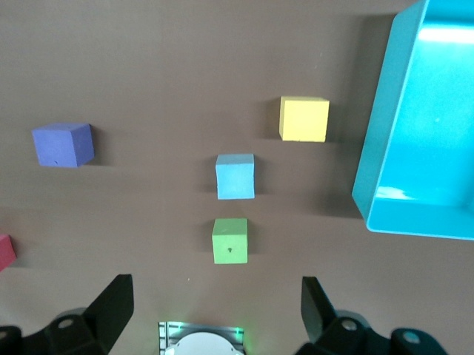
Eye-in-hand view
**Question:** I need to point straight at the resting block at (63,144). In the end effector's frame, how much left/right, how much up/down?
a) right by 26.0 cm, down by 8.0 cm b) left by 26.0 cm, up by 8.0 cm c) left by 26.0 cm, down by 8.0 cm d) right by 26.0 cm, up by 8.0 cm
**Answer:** b

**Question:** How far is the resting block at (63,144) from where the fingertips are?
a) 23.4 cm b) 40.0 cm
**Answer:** b

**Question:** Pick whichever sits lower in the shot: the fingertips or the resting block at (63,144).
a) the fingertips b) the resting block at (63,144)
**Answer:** a

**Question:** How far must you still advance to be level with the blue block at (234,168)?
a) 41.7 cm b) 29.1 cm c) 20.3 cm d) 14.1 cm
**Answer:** b

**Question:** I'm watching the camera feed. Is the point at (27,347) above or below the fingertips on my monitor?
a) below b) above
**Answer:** a

